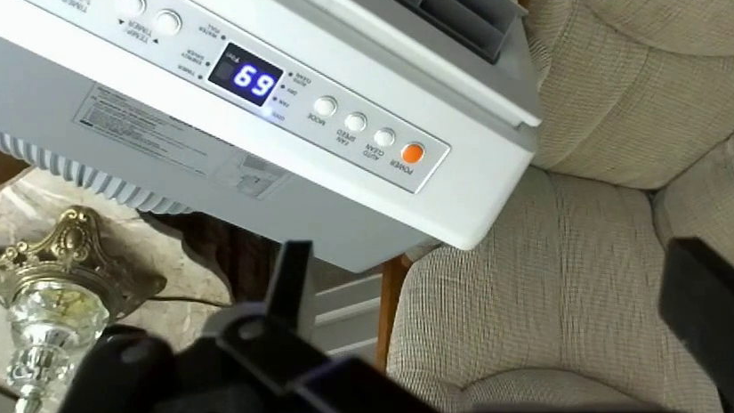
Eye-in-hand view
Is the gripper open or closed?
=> The gripper looks open.
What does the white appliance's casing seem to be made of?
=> It seems to be made of plastic.
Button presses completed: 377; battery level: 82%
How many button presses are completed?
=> 377 button presses have been completed.
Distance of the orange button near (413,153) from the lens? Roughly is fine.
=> 0.48 metres from the camera.
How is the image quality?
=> Slightly soft, but mostly clear.
